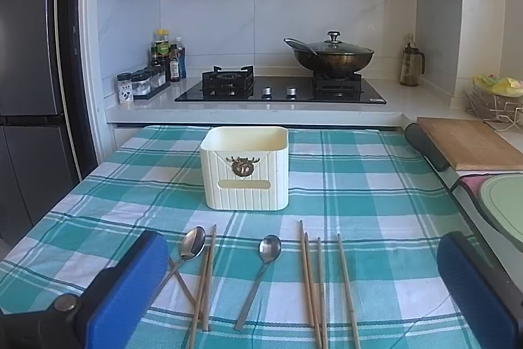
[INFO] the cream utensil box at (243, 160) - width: 15.5 cm
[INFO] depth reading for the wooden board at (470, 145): 70.6 cm
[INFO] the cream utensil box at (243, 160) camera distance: 56.1 cm
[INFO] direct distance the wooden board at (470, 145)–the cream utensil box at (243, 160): 52.6 cm
